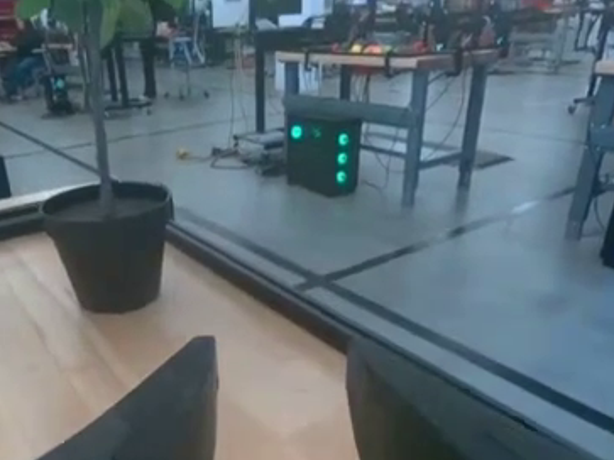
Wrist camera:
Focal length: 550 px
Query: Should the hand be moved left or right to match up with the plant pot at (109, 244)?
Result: Left.
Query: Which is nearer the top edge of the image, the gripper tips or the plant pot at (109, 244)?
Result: The plant pot at (109, 244).
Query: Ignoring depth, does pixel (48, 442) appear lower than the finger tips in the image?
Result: Yes.
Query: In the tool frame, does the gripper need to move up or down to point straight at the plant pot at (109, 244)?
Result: Down.
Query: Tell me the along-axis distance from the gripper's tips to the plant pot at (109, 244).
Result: 36.4 cm.
